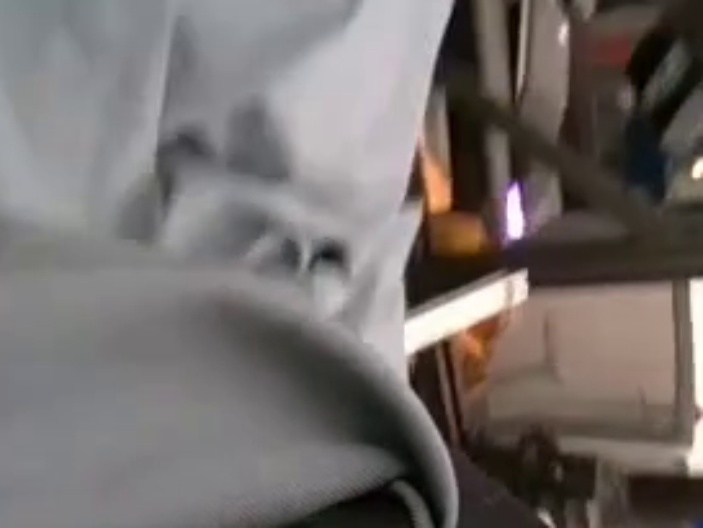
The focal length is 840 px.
Pixel (127, 132): more than 44 centimeters from the lens or not? Answer in JSON.
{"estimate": false}
Which is closer: pixel (220, 256), pixel (557, 276)? Answer in JSON.
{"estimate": "pixel (220, 256)"}
For my depth test, please say which of pixel (544, 264) and pixel (369, 130) is the farther object. Answer in JSON.
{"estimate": "pixel (544, 264)"}
